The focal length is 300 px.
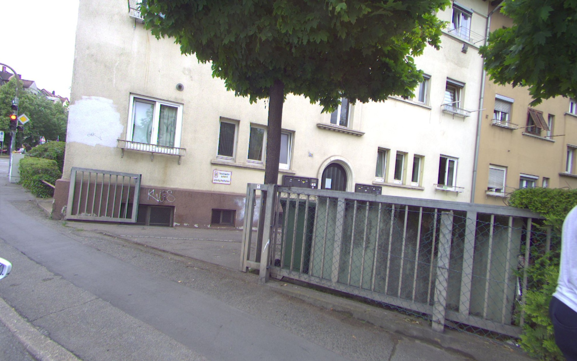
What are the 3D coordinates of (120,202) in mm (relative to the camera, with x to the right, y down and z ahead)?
(-3894, 315, 6844)

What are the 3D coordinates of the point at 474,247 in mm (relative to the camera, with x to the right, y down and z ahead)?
(1735, 532, 2789)

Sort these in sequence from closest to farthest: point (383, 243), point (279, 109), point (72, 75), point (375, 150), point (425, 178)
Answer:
point (383, 243) < point (279, 109) < point (72, 75) < point (375, 150) < point (425, 178)

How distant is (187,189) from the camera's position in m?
7.65

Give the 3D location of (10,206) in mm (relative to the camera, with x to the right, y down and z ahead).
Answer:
(-6624, 401, 7025)

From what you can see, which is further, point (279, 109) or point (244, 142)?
point (244, 142)

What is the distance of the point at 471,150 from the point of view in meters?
12.3

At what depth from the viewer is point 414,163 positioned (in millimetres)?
11534

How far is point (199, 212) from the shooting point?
7688 mm

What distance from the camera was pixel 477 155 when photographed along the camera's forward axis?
1234 centimetres

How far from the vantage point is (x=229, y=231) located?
798 centimetres

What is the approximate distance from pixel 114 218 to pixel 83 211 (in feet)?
2.05

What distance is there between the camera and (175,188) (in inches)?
296

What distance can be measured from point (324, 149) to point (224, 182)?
10.8ft

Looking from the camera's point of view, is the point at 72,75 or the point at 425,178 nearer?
the point at 72,75

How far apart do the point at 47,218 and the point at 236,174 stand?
4.28 metres

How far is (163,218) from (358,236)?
5.70 metres

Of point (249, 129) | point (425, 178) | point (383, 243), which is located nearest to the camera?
point (383, 243)

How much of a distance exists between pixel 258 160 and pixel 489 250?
683 centimetres

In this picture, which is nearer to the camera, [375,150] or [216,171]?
[216,171]

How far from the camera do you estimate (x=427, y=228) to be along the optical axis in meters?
3.13

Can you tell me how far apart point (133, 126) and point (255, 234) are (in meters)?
3.97

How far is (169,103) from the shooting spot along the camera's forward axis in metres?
7.44
